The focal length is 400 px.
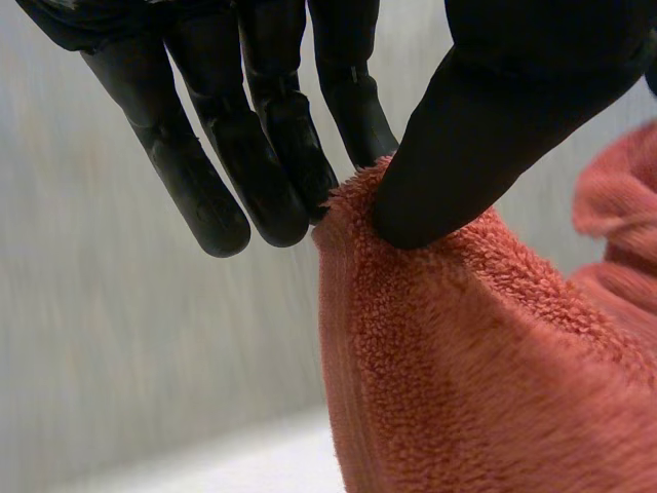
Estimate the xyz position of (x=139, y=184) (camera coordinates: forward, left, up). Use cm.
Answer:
(51.9, 24.6, 8.5)

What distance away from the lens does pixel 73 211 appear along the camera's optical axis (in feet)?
1.630

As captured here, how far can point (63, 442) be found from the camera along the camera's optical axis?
19.21 inches

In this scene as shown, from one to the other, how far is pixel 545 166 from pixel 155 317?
67.9 centimetres

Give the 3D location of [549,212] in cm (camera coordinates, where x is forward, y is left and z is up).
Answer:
(70.9, -39.0, 6.7)

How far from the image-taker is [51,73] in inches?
19.43

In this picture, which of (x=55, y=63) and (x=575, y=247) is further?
(x=575, y=247)

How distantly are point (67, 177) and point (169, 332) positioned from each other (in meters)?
0.232

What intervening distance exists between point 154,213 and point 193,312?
0.140 metres

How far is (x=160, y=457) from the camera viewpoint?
20.32 inches

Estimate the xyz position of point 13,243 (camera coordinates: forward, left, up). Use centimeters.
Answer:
(47.8, 37.8, 0.7)

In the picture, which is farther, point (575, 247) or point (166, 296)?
point (575, 247)

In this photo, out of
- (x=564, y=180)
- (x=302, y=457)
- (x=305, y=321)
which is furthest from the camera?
(x=564, y=180)

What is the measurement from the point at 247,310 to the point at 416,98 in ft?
1.372

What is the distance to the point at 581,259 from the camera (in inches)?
28.70

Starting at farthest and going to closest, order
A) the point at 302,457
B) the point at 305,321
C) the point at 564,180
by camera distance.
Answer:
the point at 564,180 > the point at 305,321 > the point at 302,457

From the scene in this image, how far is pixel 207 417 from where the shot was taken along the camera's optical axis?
0.535 m

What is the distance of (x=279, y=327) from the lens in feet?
1.858

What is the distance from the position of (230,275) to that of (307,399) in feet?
0.680

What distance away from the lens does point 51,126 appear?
1.615ft

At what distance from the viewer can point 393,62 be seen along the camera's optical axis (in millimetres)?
629

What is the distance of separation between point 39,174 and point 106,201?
0.264ft

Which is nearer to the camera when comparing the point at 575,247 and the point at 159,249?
the point at 159,249
